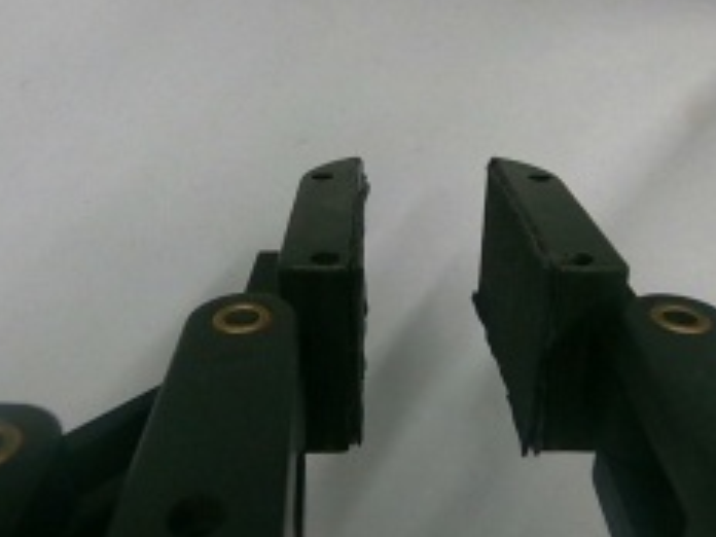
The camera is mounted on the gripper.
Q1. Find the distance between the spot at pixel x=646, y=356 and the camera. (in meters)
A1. The camera is 0.069 m from the spot at pixel x=646, y=356.

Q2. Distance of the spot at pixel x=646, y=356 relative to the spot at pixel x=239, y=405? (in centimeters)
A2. About 4.2 cm, straight-line.

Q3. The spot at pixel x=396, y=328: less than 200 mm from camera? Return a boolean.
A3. true

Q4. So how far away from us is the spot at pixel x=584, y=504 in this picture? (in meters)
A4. 0.115 m, roughly.

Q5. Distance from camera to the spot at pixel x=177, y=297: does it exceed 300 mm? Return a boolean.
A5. false

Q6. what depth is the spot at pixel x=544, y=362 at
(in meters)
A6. Roughly 0.082 m.

